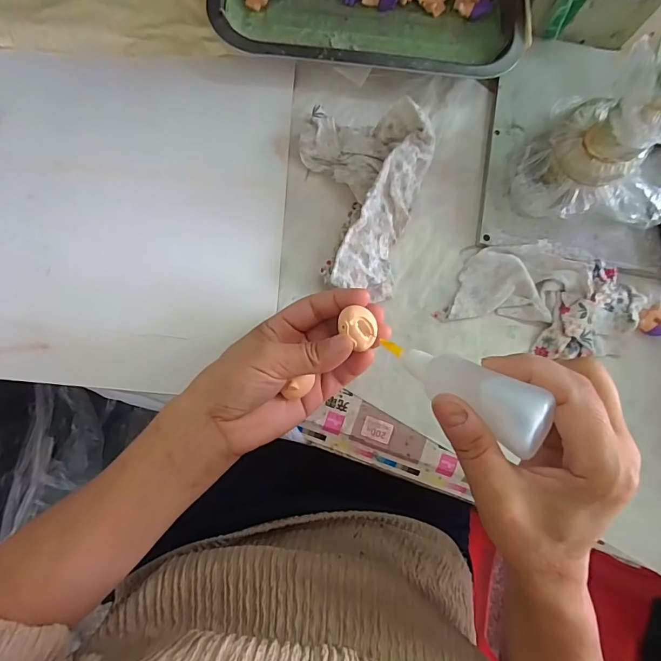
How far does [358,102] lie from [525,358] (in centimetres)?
27.8

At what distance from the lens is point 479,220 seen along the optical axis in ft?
1.16

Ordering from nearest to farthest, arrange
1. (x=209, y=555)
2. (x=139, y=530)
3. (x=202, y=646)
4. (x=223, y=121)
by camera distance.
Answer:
(x=202, y=646)
(x=139, y=530)
(x=209, y=555)
(x=223, y=121)

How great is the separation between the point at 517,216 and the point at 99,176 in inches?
13.72

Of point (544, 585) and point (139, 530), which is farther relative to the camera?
point (139, 530)

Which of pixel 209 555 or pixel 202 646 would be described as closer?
pixel 202 646

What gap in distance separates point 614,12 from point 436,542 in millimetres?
485

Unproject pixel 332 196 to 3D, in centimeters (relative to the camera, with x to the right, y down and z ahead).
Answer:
(0.2, -11.4, 35.2)

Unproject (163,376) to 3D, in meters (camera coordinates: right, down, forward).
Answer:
(-0.134, 0.037, 0.333)

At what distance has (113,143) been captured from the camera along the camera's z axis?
0.34 metres

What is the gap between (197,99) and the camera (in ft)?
1.15

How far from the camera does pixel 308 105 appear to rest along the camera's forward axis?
357 mm

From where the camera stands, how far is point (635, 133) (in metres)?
0.26

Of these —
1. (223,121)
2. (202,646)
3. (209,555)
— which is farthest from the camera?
(223,121)

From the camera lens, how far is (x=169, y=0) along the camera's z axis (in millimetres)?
351

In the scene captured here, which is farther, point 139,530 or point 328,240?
point 328,240

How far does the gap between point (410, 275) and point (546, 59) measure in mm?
243

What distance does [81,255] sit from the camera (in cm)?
32.7

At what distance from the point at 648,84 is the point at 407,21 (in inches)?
8.31

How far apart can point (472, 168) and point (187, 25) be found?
274 mm

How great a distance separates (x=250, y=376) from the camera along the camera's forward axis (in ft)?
0.84

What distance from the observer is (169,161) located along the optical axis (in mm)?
343

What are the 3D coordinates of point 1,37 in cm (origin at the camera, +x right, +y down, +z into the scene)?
(-27.0, -24.0, 33.9)
